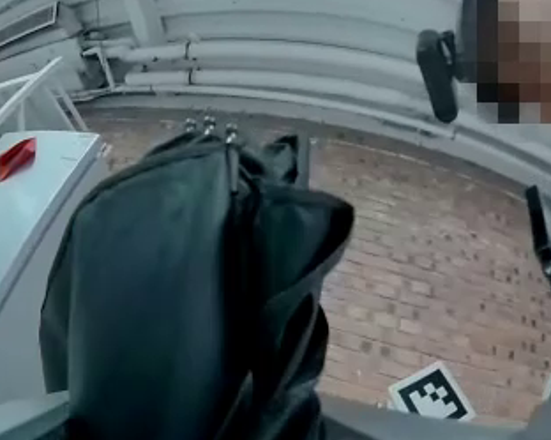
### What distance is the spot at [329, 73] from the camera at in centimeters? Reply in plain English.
The camera depth at the spot at [329, 73] is 154 cm.

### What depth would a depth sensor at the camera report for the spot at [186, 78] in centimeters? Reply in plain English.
Measured from the camera, the spot at [186, 78] is 151 cm away.

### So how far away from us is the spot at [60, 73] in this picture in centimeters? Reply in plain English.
The camera sees the spot at [60, 73] at a depth of 152 cm.

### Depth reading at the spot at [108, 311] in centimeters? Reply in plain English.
The spot at [108, 311] is at a depth of 6 cm.

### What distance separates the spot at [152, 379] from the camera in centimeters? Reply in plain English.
The estimated depth of the spot at [152, 379] from the camera is 6 cm.

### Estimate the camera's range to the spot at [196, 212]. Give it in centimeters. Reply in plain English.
The z-distance from the camera to the spot at [196, 212] is 7 cm.

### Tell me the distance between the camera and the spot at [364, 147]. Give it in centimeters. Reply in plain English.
Measured from the camera, the spot at [364, 147] is 163 cm away.

